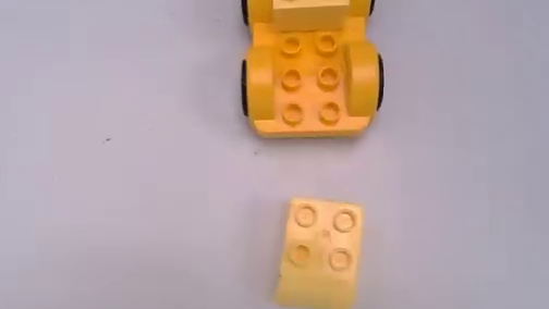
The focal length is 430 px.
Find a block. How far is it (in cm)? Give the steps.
Pixel: (319, 263)
Edge pixels: (283, 250), (357, 262)
Span in the image = sqrt((357 - 283)^2 + (262 - 250)^2) = 75 px
Real span: about 3.0 cm
Distance from the camera = focal length * real span / span in the image = 430 * 3.0 / 75 = 17.2 cm
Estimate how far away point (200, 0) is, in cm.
22.5
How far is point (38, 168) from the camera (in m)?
0.218
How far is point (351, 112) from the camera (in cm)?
18.2
